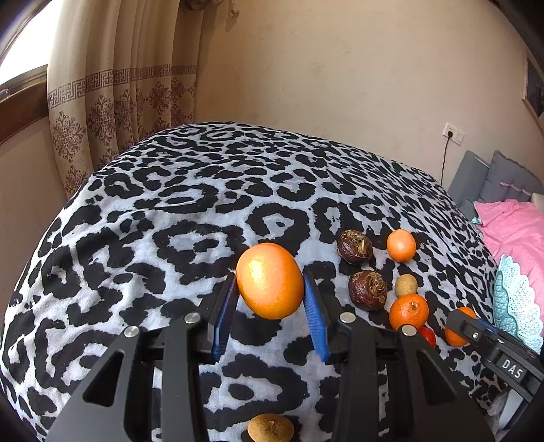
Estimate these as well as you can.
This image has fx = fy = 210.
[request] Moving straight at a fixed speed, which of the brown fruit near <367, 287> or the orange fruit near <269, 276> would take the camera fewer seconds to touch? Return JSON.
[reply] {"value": "the orange fruit"}
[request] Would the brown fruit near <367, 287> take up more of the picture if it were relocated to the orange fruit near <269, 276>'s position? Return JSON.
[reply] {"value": "yes"}
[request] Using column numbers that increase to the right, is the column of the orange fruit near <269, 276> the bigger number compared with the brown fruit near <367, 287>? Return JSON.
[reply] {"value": "no"}
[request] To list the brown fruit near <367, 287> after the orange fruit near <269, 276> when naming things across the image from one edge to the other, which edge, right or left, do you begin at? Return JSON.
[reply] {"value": "left"}
